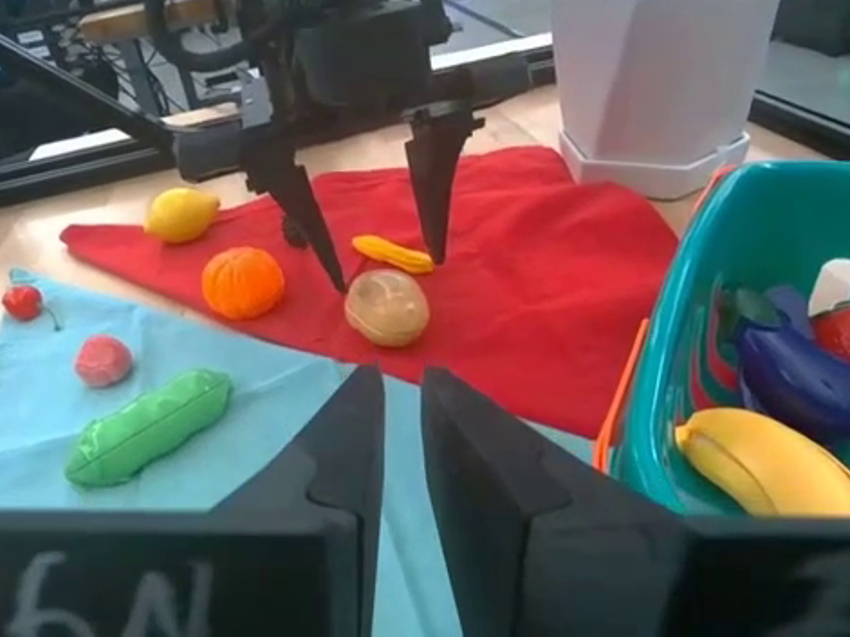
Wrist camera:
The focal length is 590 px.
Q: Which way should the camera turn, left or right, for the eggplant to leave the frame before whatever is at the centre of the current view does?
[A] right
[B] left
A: B
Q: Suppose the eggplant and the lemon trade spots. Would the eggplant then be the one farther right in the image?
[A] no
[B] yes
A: A
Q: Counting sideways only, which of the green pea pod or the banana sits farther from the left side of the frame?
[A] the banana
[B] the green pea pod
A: A
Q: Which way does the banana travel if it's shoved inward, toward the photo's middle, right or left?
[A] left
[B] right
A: A
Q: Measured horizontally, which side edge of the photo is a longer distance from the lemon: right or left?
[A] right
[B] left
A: A
